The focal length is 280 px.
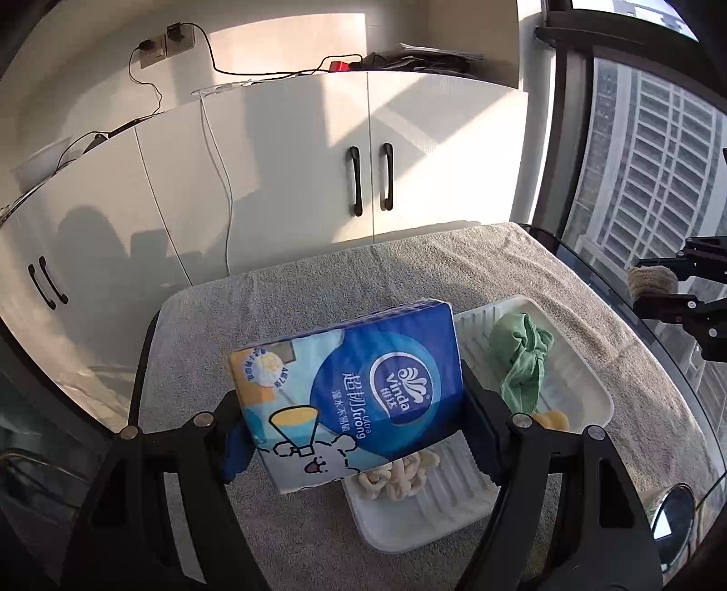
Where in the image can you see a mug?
(672, 527)

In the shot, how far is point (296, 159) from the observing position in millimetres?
412

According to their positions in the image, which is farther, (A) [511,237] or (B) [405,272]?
(A) [511,237]

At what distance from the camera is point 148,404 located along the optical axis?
0.803 ft

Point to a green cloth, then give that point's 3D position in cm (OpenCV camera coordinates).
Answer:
[522, 358], at (15.6, 6.6, 23.3)

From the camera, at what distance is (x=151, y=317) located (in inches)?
19.29

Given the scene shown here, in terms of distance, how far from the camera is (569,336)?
0.961 ft

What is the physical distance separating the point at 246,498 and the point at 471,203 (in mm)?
650

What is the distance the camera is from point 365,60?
0.612 m

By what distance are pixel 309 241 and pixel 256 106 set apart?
265 mm

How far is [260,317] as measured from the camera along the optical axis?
0.351m

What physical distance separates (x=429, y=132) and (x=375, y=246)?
23.9 cm

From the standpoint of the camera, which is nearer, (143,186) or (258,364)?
(258,364)

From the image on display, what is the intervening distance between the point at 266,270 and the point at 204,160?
0.688 feet

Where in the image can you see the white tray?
(590, 390)

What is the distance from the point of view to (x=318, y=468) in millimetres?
72

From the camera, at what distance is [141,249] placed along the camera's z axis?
1.310 ft

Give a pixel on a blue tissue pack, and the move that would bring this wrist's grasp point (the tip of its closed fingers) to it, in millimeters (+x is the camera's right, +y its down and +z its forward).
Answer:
(358, 387), offset (0, -8, -55)

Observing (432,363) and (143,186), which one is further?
(143,186)

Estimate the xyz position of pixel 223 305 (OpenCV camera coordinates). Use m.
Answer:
(-0.198, 0.022, 0.371)

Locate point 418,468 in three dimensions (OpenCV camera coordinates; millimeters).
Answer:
(44, 136, 180)
